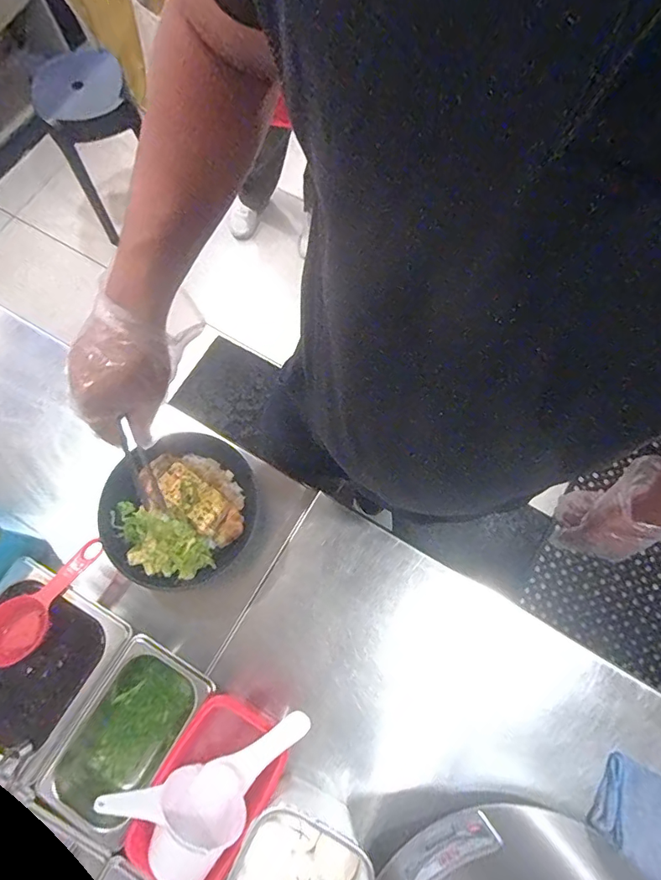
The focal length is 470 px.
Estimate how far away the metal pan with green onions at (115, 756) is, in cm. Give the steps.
Opposite edges: (179, 658), (71, 825)
True span ≈ 21.8 cm
Apparent span = sqrt((179 - 71)^2 + (825 - 658)^2) = 199 px
Depth = focal length * true span / apparent span = 470 * 21.8 / 199 = 51.5 cm
